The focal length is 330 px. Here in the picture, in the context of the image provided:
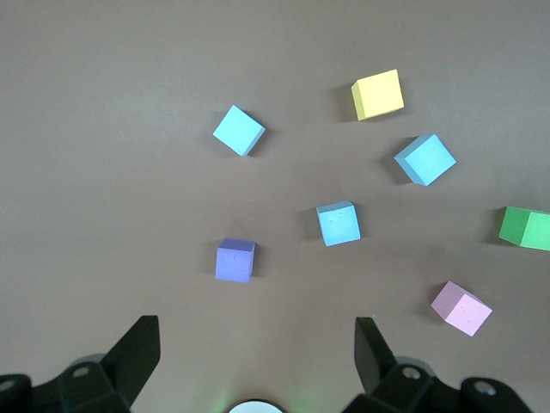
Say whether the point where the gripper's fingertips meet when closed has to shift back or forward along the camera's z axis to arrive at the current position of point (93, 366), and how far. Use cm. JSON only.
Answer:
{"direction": "back", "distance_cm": 5.4}

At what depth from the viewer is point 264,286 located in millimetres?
658

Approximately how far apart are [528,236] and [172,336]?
2.257 feet

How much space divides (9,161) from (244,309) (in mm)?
538

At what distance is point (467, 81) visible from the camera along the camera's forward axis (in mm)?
571

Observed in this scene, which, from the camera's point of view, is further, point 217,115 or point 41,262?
point 41,262

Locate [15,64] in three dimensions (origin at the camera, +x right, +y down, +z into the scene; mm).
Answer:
(-477, -264, 601)

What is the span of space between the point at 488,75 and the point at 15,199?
90.7 cm

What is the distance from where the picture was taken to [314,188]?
24.31 inches

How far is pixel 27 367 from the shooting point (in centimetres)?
71.7

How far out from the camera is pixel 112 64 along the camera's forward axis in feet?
1.947

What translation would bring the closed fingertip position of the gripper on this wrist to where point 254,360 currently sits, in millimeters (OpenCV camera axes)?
(-37, 249, 525)

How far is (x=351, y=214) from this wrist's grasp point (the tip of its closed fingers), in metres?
0.424

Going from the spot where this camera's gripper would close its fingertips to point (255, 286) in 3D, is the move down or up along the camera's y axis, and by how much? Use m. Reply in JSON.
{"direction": "down", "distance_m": 0.089}

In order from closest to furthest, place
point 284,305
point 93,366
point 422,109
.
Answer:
point 93,366 < point 422,109 < point 284,305

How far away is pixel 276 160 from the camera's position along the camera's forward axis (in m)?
0.611

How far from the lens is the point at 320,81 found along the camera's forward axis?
1.910 ft

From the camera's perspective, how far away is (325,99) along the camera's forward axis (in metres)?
0.588

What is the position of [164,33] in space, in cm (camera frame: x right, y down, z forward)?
(-19.8, -31.0, 58.0)

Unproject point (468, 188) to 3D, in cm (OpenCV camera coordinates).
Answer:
(34.9, -3.9, 60.4)

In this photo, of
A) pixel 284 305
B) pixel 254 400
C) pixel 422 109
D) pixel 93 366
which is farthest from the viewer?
pixel 254 400

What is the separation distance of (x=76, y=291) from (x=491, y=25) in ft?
3.005

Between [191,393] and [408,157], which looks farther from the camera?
[191,393]

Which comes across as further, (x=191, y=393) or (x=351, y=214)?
(x=191, y=393)

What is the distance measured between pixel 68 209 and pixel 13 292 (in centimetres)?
22.3

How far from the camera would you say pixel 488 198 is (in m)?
0.606

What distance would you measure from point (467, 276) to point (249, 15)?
62.1cm
